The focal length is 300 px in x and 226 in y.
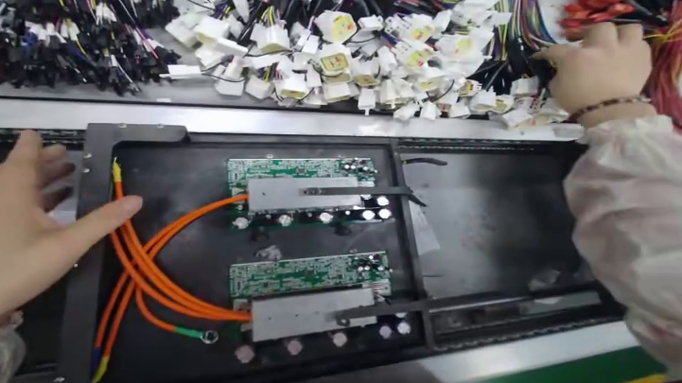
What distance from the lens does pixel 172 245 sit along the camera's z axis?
0.871 ft

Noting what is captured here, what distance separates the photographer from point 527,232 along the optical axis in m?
0.56

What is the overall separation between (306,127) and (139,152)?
0.17 m

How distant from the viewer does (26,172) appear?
0.564ft

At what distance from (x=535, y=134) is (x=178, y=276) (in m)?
0.50

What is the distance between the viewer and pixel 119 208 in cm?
19.0

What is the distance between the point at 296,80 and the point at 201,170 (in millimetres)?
154

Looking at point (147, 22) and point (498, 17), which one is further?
point (498, 17)

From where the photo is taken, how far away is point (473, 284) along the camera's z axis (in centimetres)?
51.0

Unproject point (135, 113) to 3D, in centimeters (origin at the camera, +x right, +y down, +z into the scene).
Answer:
(-21.8, -10.8, 27.7)

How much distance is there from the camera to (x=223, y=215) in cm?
28.3

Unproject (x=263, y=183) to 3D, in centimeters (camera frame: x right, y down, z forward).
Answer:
(-7.4, -1.0, 26.9)

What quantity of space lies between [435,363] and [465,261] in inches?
8.53

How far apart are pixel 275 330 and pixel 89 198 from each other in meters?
0.20

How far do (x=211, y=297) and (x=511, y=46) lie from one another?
549mm

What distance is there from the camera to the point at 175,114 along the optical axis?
28.6 cm

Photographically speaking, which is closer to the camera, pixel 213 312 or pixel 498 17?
pixel 213 312

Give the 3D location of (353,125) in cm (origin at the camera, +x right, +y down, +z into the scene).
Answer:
(1.3, -10.5, 34.9)

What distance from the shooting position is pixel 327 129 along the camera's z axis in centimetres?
33.3

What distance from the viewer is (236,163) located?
11.49 inches
